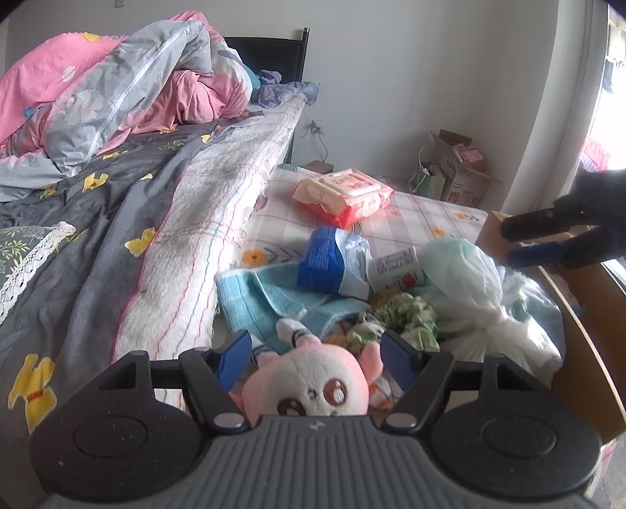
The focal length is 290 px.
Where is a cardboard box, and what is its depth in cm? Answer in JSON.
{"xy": [468, 181], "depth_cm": 161.4}
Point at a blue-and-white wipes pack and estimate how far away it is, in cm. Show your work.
Pixel: (333, 266)
Edge pixels: (305, 255), (366, 267)
Apparent span = sqrt((366 - 305)**2 + (267 - 255)**2) = 62 px
Physical span ~ 7.4 cm
Distance from the camera = focal length * physical span / apparent span = 290 * 7.4 / 62 = 34.6 cm
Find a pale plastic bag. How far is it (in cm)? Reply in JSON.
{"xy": [464, 283], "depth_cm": 26.2}
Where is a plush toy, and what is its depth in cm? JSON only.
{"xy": [316, 379], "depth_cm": 18.9}
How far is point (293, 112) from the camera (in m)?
1.14
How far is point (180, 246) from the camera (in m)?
0.29
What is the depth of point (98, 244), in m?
0.29
